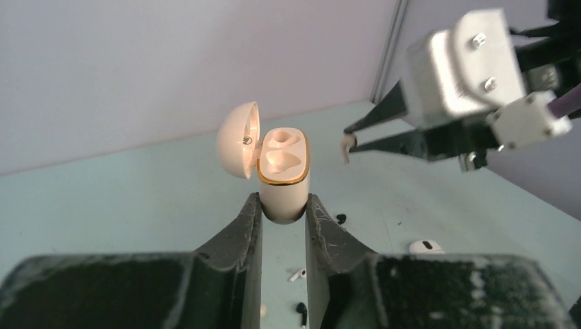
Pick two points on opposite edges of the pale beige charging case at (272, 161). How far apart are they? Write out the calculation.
True size ≈ 4.9 cm
Edge pixels: (230, 113), (306, 199)
Size in the image = √((306 − 230)² + (199 − 113)²) = 115 px
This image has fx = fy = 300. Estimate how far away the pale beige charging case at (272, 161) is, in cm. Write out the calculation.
Distance from the camera = focal length × true size / size in the image = 300 × 4.9 / 115 = 12.8 cm
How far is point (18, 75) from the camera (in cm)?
49.1
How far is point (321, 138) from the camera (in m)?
0.781
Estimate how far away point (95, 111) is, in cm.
58.4
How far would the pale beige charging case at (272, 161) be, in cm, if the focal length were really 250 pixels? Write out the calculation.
Distance from the camera = focal length × true size / size in the image = 250 × 4.9 / 115 = 10.7 cm
